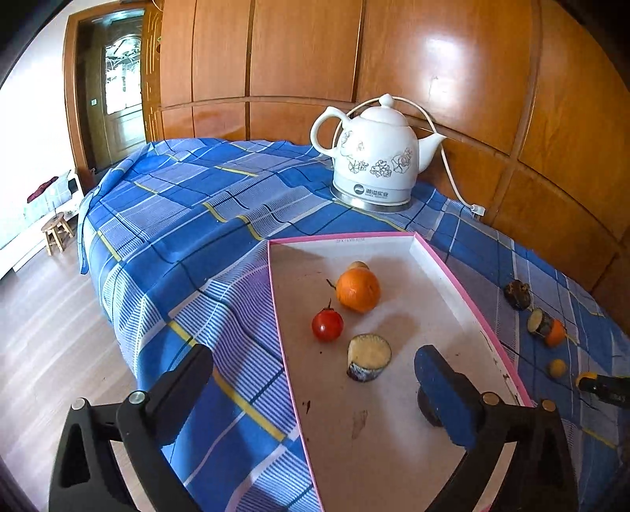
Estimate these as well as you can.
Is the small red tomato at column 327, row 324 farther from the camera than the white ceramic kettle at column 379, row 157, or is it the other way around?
the white ceramic kettle
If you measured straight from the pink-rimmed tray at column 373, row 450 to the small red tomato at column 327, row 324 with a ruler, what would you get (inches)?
4.1 in
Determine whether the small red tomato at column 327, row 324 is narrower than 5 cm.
yes
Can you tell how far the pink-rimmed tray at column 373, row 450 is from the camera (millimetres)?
133 mm
